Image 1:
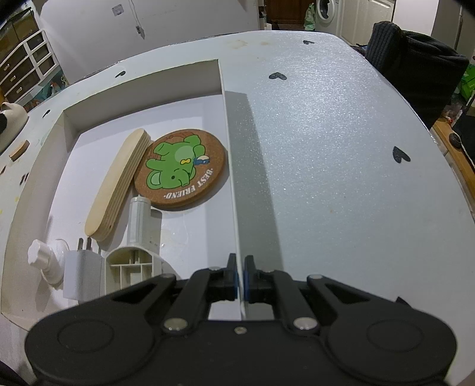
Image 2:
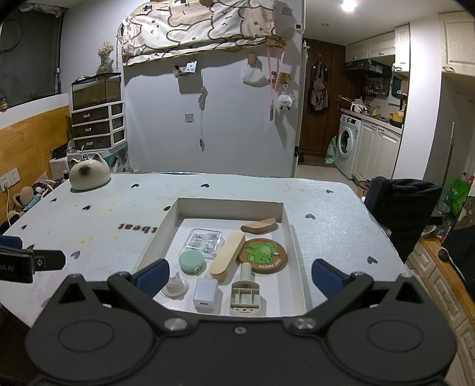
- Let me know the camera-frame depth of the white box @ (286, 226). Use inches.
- ~19 inches
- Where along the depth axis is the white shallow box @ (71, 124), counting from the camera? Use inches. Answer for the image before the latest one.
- ~10 inches
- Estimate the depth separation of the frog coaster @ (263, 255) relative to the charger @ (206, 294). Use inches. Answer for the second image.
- ~4 inches
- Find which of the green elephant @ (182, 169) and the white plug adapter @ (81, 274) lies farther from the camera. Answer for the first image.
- the green elephant
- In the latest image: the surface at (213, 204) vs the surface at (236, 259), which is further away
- the surface at (213, 204)
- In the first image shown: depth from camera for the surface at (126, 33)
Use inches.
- ~29 inches
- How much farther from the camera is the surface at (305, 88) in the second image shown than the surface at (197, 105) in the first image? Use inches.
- 101 inches
